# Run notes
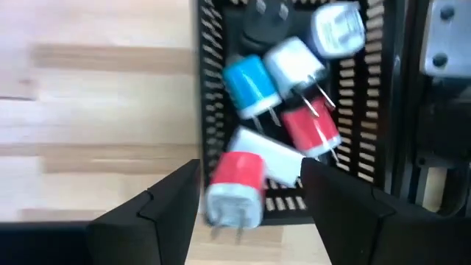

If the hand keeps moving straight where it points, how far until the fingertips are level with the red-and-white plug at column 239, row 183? 0.9 cm
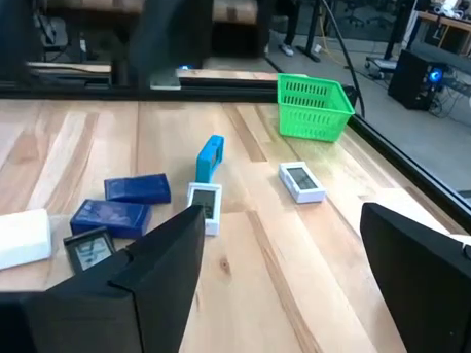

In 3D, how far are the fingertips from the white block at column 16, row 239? 24.2 cm
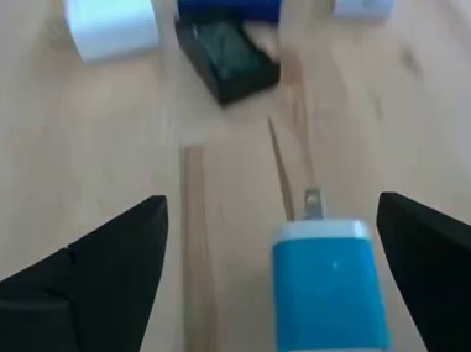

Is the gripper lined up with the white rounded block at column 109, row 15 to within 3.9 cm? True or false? false
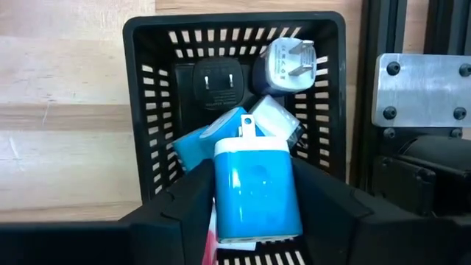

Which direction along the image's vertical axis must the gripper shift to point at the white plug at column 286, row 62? up
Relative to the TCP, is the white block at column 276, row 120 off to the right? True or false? true
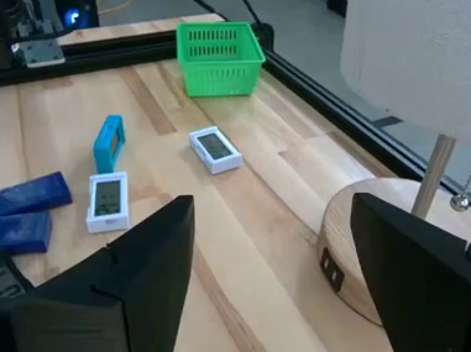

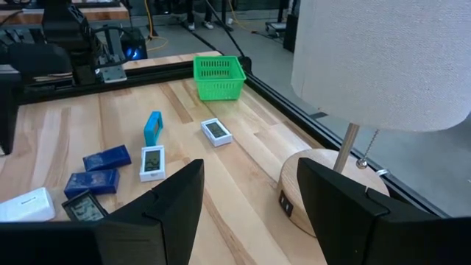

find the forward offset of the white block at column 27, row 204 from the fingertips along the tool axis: 13.3 cm
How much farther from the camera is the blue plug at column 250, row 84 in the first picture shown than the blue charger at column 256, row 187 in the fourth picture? 6.3 cm
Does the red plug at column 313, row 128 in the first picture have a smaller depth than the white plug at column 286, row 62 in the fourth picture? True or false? false
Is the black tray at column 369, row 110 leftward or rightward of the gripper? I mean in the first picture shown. right
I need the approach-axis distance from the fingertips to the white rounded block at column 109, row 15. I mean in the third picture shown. 12.6 cm
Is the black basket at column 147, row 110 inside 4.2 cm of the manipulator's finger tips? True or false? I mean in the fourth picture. false
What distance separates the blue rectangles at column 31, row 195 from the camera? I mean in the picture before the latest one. 36.0 cm
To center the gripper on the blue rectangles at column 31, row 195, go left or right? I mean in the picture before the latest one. left
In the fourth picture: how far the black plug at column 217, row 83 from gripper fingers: 7.0 cm
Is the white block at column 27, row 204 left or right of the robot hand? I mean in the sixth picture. left
